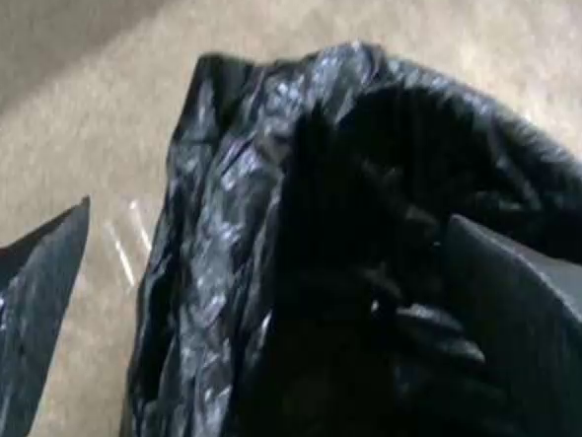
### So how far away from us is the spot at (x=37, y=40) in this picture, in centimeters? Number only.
47.6

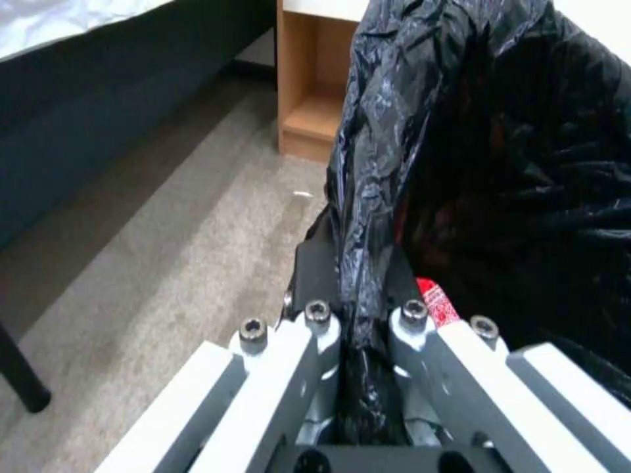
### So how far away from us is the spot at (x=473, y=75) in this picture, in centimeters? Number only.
15.3

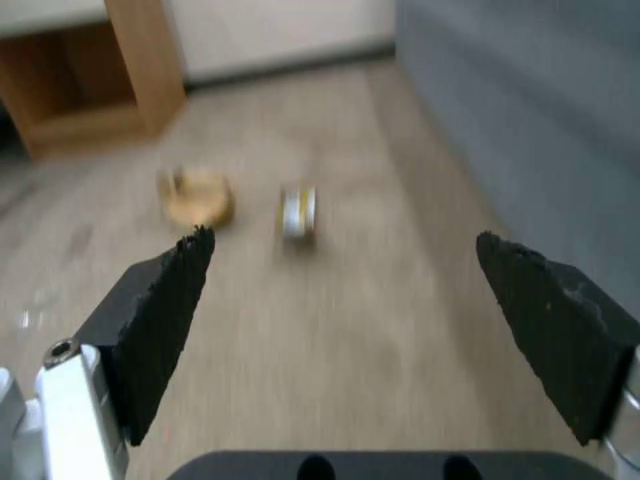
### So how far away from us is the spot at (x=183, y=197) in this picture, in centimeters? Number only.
65.2

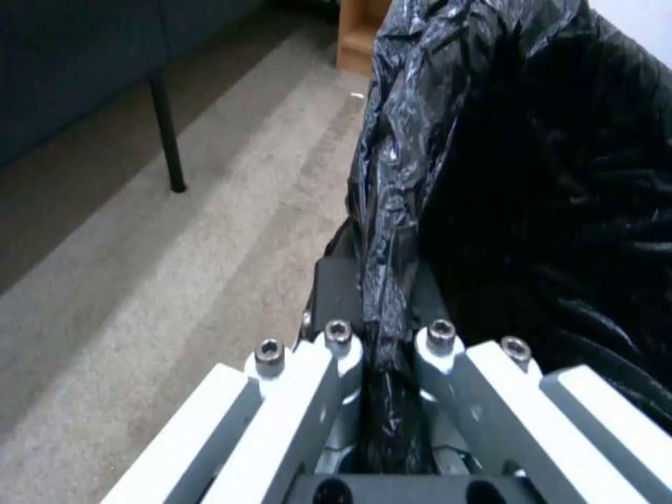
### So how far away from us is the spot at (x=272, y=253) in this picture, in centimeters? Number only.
59.8

